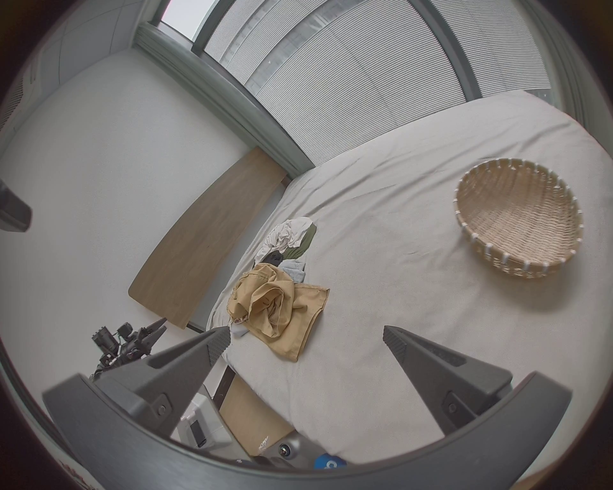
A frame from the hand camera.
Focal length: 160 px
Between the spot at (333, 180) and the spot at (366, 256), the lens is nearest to the spot at (366, 256).
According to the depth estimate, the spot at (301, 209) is 0.926m from the camera.
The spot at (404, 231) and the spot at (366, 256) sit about 0.121m from each other.
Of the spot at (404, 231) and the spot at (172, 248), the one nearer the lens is the spot at (404, 231).
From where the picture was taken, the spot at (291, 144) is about 1.256m away.
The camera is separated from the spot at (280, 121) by 1.203m.
